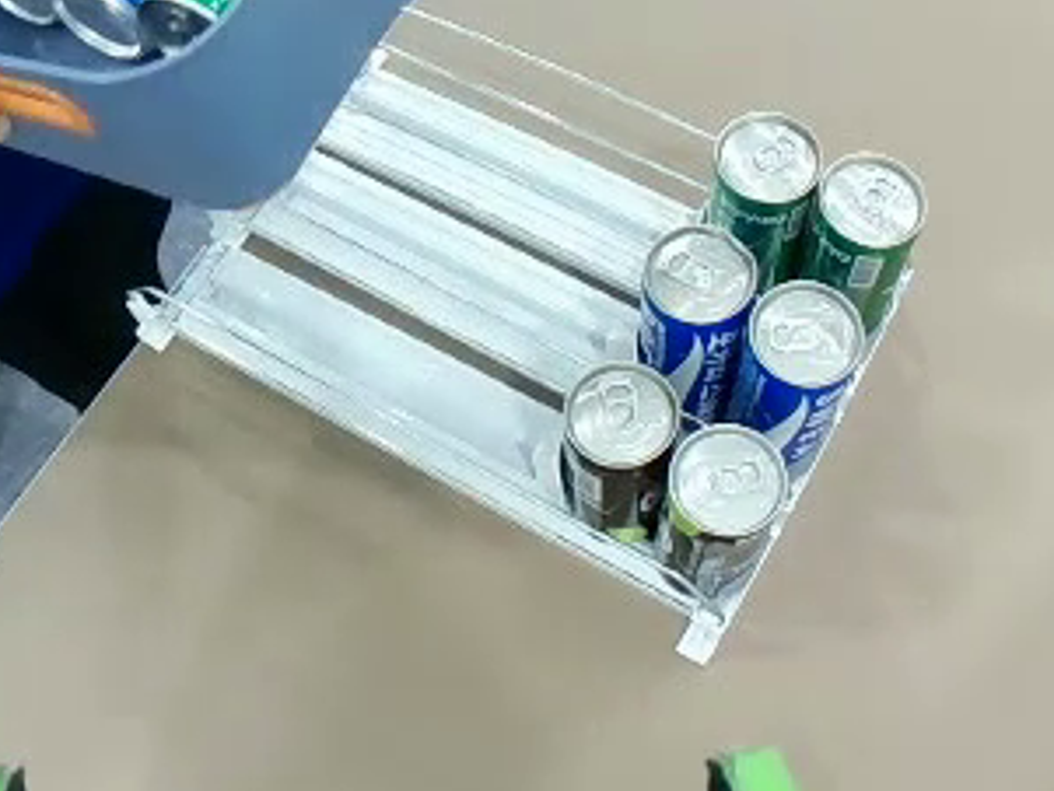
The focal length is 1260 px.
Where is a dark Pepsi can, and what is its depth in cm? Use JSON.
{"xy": [698, 285], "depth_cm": 55.2}
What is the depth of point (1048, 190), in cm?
69.1
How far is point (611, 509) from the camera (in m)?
0.595
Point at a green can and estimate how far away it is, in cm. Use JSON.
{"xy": [870, 208], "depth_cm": 55.2}
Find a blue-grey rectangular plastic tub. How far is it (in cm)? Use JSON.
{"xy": [215, 120], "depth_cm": 45.5}
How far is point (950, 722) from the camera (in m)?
0.586
